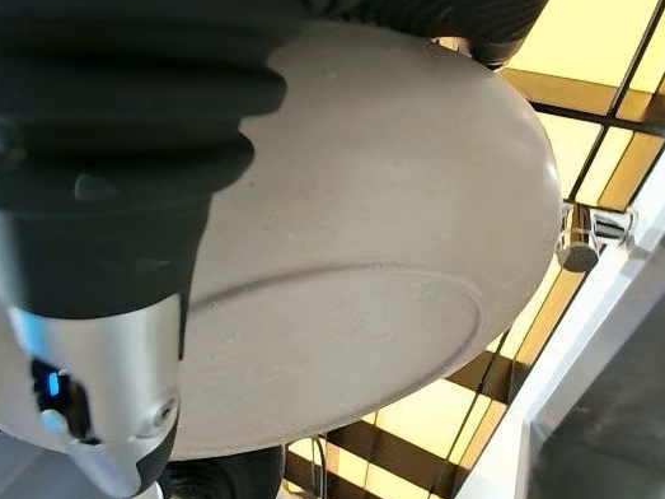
The distance from the camera to pixel x=57, y=348 comes out to 0.061 m.
The image puts pixel x=284, y=135 at a depth of 0.074 m.
Seen from the camera, pixel x=471, y=77 lies at a depth of 0.083 m.
Measured from the camera, pixel x=323, y=33 is 0.071 m away.
The image puts pixel x=352, y=14 at a depth of 0.071 m.
Straight-line distance, pixel x=57, y=348 to pixel x=340, y=274: 0.057 m.
In camera coordinates, pixel x=291, y=289 has a depth of 0.096 m.
